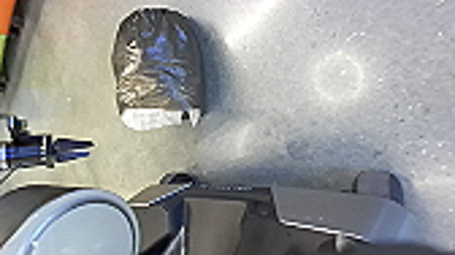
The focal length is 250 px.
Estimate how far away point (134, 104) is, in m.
0.644
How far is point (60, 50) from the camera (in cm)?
133.9
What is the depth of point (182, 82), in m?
0.646
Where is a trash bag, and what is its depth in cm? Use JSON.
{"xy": [158, 63], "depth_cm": 63.8}
